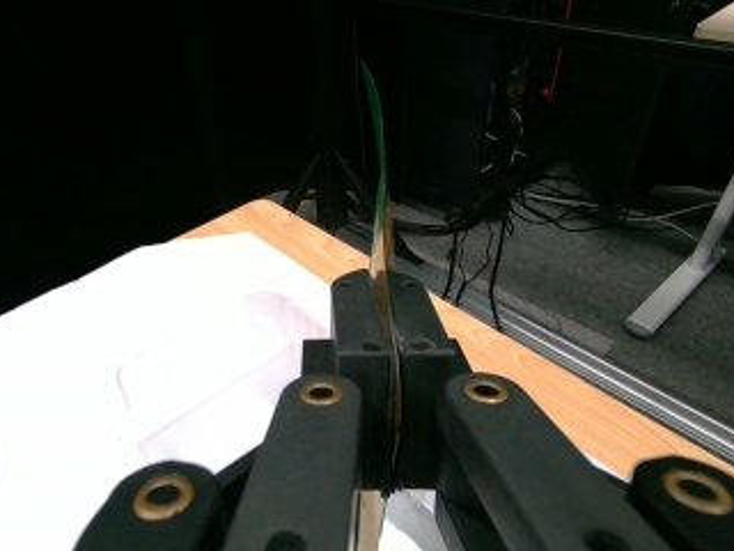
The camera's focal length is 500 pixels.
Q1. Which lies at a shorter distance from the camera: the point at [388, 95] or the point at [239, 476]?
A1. point at [239, 476]

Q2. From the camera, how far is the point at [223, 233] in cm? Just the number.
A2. 60.5

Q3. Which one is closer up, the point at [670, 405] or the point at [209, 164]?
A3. point at [670, 405]

